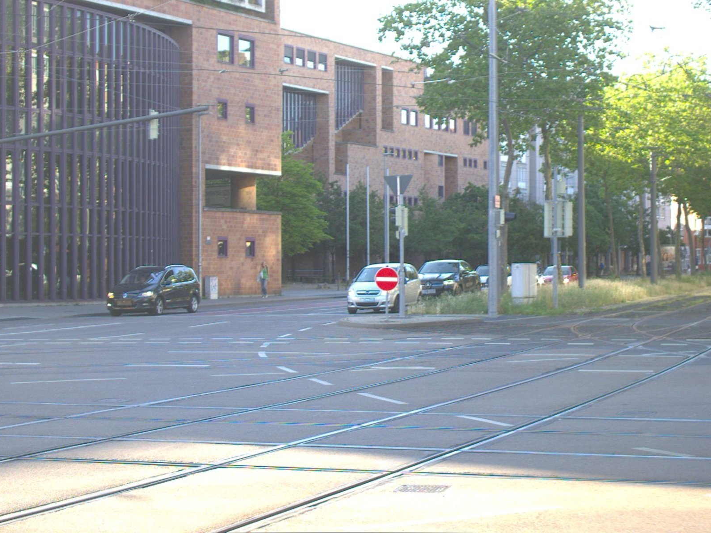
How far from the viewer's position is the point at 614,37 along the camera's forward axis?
6141cm

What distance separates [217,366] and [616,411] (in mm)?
9321

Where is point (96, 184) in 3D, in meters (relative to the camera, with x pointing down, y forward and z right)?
(-3.22, 59.88, -10.20)

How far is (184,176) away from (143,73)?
6672mm

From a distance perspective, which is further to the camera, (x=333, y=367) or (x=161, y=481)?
(x=333, y=367)

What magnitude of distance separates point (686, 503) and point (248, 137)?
6513 centimetres

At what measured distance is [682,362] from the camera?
24.7 m

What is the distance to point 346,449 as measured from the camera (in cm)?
1330

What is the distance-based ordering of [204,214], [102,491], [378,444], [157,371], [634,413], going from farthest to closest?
[204,214] > [157,371] > [634,413] > [378,444] > [102,491]

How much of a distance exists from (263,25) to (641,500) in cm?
6713

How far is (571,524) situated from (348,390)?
10.5m

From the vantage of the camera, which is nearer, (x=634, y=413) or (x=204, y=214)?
(x=634, y=413)

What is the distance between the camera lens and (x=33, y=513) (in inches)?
388

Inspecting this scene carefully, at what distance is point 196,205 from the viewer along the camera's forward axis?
71.6 meters

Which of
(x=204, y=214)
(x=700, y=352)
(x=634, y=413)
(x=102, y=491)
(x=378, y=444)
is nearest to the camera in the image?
(x=102, y=491)

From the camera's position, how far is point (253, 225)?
7481 centimetres

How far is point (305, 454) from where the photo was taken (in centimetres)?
1297

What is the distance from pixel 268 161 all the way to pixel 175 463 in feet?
210

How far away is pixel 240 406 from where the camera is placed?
57.4 ft

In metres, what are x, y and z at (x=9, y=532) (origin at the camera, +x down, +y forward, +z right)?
(1.61, 9.25, -2.10)

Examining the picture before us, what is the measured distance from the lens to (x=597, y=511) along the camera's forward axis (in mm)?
9714

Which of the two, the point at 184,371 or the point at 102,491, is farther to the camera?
the point at 184,371

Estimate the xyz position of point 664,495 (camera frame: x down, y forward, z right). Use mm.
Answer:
(1568, 10509, 2123)
